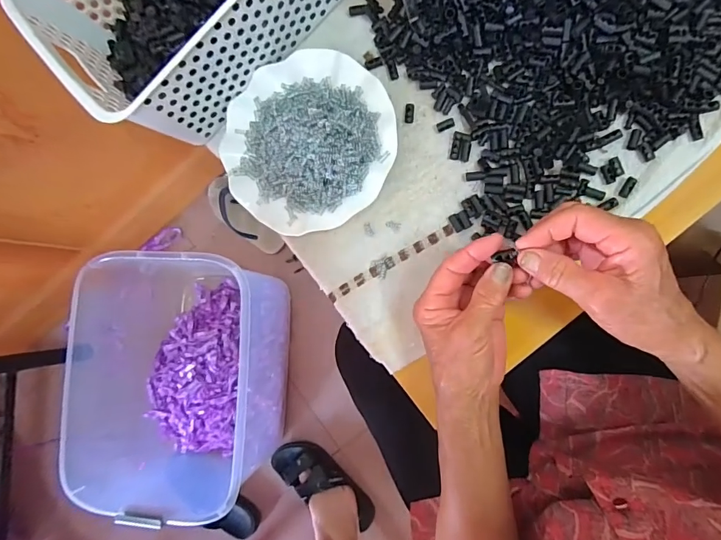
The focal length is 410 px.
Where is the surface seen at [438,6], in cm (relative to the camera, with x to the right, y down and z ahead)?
(7.5, -24.9, 38.1)

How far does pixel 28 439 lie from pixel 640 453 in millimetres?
1292

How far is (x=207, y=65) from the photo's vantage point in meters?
0.40

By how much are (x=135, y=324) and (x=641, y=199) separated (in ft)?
3.68

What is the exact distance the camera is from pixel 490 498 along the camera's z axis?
1.081 feet

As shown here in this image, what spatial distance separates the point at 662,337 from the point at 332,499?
79.3 centimetres

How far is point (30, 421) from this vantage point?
1080 millimetres

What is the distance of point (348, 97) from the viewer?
0.42 meters

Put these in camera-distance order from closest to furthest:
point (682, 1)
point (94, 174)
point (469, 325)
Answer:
point (469, 325), point (682, 1), point (94, 174)

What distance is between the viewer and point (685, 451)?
379 millimetres

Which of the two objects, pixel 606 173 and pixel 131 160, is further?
pixel 131 160

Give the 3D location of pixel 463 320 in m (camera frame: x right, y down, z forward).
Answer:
(0.078, 0.038, 0.302)

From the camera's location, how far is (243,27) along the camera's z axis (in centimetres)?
38.9

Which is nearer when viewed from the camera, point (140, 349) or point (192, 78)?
point (192, 78)

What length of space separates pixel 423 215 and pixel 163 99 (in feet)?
0.86

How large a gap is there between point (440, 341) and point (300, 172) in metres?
0.22

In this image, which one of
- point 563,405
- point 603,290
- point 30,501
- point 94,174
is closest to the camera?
point 603,290

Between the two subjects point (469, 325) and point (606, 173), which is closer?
point (469, 325)

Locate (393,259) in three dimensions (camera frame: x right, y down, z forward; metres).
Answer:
(0.035, -0.010, 0.420)

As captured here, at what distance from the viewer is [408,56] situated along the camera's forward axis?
419 mm

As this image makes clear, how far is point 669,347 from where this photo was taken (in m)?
0.25

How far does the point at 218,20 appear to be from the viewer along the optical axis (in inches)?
14.40

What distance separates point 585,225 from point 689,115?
20.2 cm
